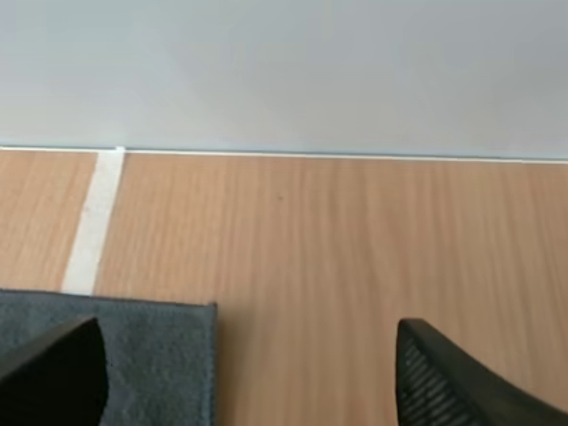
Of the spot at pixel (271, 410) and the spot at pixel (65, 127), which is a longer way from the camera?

The spot at pixel (65, 127)

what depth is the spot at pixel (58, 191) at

About 21.8 cm

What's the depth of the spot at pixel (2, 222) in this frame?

About 21.5 cm

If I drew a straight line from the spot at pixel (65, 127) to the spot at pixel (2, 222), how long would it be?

About 4.7 cm

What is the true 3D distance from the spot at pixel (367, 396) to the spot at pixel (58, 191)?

About 14.5 cm

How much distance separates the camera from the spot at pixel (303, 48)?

About 15.5 cm

